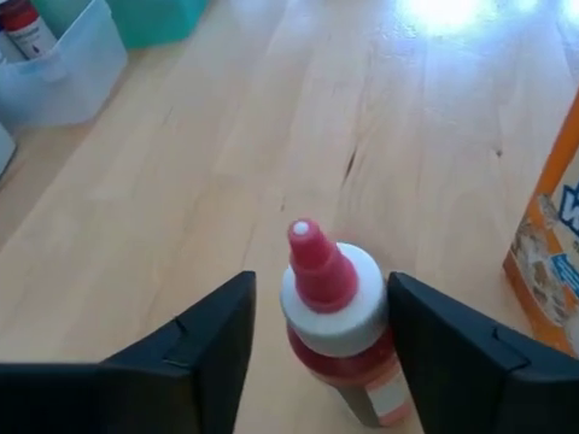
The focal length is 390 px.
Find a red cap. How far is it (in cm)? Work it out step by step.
Location: (322, 267)
Edges: (296, 284), (337, 248)
Span in the image = √((337 − 296)² + (284 − 248)²) = 55 px
Actual span ≈ 1.2 cm
Depth = focal length × actual span ÷ span in the image = 390 × 1.2 ÷ 55 = 8.5 cm
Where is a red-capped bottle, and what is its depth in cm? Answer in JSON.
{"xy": [333, 291], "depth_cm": 8.8}
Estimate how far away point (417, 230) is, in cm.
21.4
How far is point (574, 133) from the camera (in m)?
0.119
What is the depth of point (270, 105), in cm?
31.0
